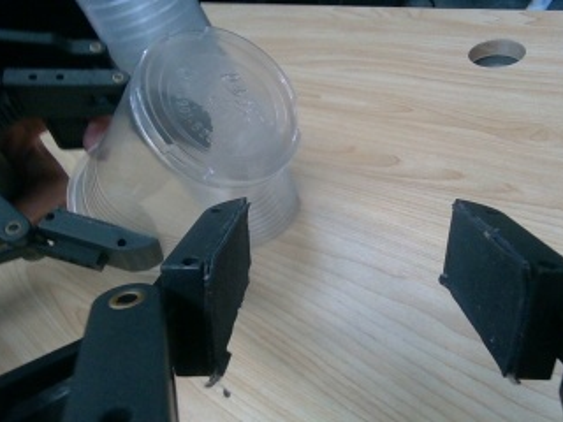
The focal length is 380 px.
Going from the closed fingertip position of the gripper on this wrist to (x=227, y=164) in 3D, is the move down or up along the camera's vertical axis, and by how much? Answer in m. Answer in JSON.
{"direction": "up", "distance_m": 0.022}

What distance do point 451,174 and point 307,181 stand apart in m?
0.112

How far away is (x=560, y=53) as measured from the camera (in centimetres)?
32.2

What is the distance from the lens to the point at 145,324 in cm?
6.3

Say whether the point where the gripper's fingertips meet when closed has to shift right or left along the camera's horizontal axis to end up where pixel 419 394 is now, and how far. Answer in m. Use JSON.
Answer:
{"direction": "right", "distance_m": 0.054}

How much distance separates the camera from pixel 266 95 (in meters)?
0.116

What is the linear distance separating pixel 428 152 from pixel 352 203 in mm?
75

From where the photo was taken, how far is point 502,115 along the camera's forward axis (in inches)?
11.68

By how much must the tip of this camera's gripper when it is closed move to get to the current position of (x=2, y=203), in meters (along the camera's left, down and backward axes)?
(0.115, -0.011, -0.030)

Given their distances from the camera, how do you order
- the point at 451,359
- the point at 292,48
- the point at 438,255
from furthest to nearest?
the point at 292,48
the point at 438,255
the point at 451,359

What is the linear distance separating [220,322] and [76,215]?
0.298 ft

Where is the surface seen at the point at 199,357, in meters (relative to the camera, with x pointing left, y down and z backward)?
(0.016, 0.028, -0.075)

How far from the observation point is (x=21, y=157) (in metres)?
0.202

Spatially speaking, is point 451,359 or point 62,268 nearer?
point 451,359

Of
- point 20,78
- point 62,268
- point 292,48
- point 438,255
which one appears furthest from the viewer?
point 292,48

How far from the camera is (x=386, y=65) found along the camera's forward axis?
0.390 m

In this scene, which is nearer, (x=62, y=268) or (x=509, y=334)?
(x=509, y=334)

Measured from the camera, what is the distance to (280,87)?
4.66 inches

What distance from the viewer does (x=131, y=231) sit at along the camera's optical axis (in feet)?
0.473

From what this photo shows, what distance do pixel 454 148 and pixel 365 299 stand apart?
14.5 centimetres

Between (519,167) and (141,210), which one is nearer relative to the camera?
(141,210)

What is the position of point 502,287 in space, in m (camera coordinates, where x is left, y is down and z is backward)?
(-0.045, 0.016, -0.075)

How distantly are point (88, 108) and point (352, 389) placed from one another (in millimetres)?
191

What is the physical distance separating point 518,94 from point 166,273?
34.1 centimetres

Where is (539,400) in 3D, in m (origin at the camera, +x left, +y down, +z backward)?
(-0.123, 0.091, -0.172)

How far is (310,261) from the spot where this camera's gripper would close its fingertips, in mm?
155

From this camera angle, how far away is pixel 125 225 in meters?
0.148
